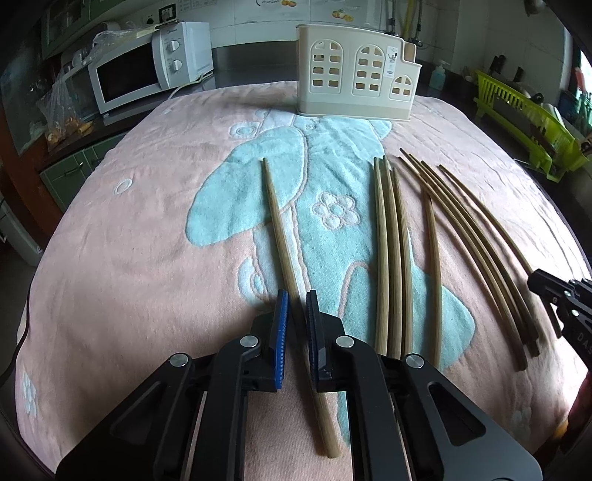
| the beige slotted utensil holder seen at (355, 89) distance from viewpoint | 27.2 centimeters. |
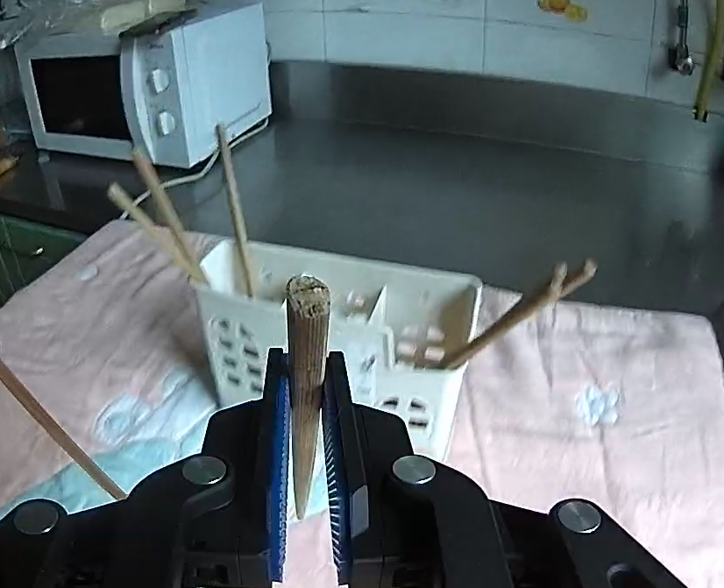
| the point at (396, 86) distance from viewpoint | 103.1 centimeters. |
